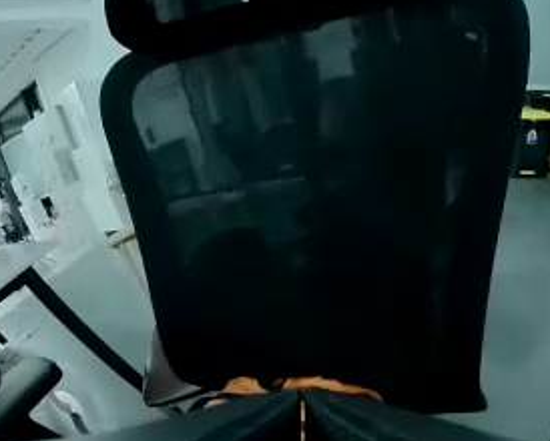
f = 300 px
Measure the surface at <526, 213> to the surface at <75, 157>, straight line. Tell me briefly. Around 4.22m, point to point.
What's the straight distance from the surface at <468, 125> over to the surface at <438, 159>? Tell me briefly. approx 0.04m
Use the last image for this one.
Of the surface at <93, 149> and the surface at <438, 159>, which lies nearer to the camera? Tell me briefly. The surface at <438, 159>, it seems.
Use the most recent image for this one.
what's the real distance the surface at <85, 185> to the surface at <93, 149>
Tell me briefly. Somewhere around 0.48m.
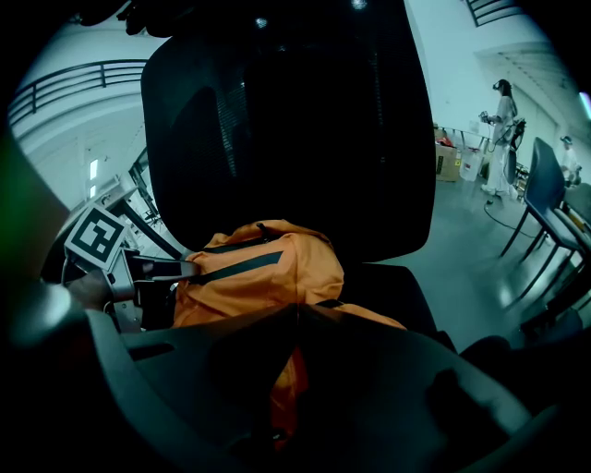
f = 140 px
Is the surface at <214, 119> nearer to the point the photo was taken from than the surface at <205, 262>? yes
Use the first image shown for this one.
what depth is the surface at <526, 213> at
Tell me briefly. Maybe 1.60m.
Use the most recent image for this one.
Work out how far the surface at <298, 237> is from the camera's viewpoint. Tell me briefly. I'd estimate 0.17m.
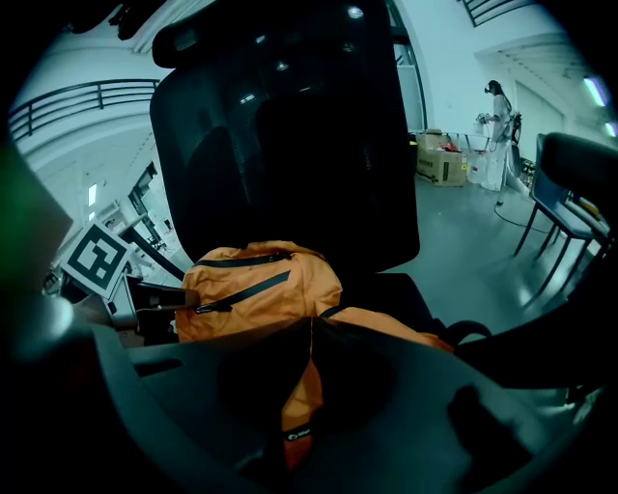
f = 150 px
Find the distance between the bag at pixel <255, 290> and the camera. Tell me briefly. Its depth is about 0.21m.
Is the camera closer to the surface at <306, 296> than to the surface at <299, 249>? yes
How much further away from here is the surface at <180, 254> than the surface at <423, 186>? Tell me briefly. by 0.34m
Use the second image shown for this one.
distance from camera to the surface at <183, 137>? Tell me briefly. 0.15m.
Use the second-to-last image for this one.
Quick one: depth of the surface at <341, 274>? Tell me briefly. Roughly 0.16m from the viewpoint.
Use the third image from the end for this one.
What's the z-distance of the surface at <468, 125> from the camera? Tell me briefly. Roughly 0.24m.
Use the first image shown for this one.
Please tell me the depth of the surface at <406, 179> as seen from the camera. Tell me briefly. 0.27m from the camera.
